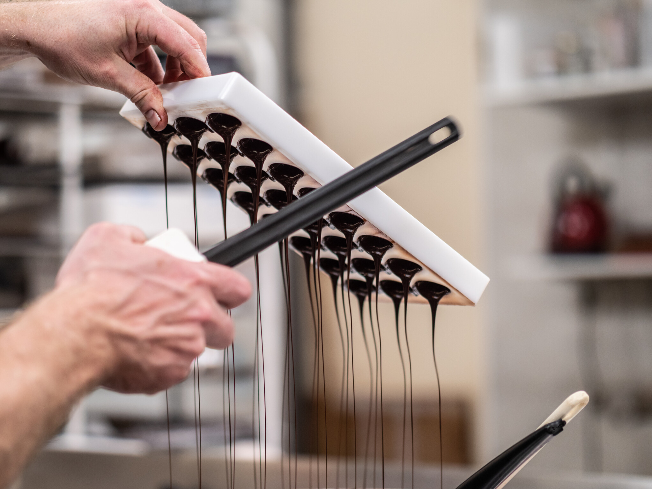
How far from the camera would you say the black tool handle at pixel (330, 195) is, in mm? 929
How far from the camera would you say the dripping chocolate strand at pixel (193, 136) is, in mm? 1036
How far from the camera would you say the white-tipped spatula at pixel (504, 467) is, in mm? 999
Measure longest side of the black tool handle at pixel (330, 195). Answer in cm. 19.8
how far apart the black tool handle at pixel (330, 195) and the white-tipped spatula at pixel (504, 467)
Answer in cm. 25.2
